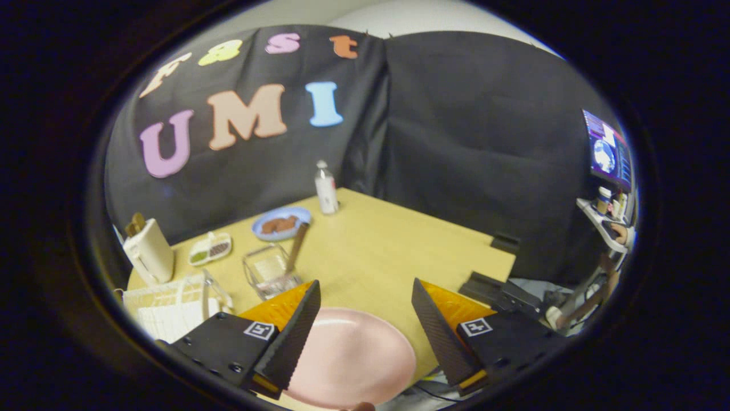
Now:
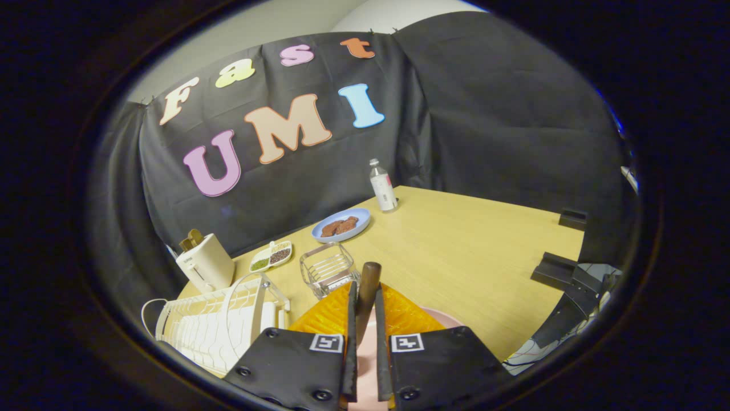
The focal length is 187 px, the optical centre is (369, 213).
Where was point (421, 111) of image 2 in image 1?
[380, 118]
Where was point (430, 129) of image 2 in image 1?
[384, 137]
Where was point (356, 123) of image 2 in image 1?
[313, 121]
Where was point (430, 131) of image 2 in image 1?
[383, 139]
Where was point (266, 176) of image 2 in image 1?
[212, 162]
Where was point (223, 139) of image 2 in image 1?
[181, 118]
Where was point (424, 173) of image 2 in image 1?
[368, 179]
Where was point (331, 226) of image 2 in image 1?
[271, 223]
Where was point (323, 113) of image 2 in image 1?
[284, 105]
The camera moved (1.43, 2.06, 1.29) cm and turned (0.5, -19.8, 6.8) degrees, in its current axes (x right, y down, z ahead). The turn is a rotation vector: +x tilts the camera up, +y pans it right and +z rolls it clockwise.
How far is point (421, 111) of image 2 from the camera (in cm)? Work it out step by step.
Same point in image 1: (380, 118)
Lens distortion: too large to triangulate
Estimated depth ≈ 96.2 cm
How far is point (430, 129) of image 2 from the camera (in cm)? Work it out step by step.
Same point in image 1: (384, 137)
Lens distortion: too large to triangulate
Estimated depth ≈ 100.6 cm
